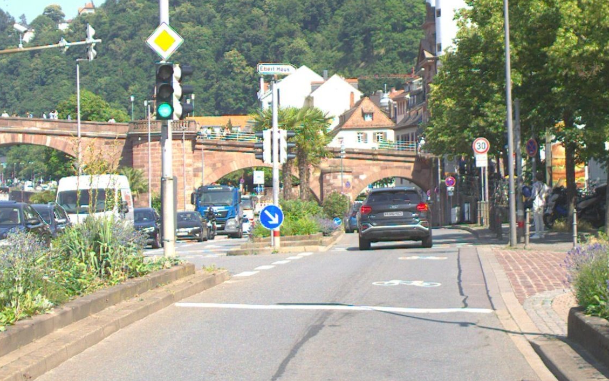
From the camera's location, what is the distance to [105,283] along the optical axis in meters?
20.4

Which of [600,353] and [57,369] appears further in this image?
[600,353]

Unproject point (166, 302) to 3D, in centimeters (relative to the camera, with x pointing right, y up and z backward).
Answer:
(-153, -124, -2051)

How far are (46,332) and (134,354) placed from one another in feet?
2.75

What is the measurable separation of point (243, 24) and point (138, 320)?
32.3 feet

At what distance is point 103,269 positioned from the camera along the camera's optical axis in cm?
2063

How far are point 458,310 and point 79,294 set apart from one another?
17.5ft

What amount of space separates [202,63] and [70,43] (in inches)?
830

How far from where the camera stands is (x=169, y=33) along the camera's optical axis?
27349mm

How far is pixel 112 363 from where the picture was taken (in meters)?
15.0

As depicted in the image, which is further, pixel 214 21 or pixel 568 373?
pixel 214 21

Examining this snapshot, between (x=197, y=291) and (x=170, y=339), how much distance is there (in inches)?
228

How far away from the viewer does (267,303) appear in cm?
2218

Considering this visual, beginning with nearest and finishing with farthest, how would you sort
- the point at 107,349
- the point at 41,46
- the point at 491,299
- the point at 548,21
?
the point at 107,349, the point at 491,299, the point at 548,21, the point at 41,46

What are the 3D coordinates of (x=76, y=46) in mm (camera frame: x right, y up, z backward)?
(-5910, 3703, -47836)

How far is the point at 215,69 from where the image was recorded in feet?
90.3

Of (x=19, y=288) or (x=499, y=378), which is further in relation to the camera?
(x=19, y=288)

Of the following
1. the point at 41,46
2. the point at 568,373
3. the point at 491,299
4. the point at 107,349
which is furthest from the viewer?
the point at 41,46

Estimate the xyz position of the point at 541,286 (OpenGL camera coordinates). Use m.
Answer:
(3.22, -1.29, -25.22)

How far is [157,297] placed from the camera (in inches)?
831

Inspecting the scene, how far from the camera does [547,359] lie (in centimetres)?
1589

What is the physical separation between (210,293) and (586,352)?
8884 mm

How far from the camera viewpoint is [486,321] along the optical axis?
64.5 ft
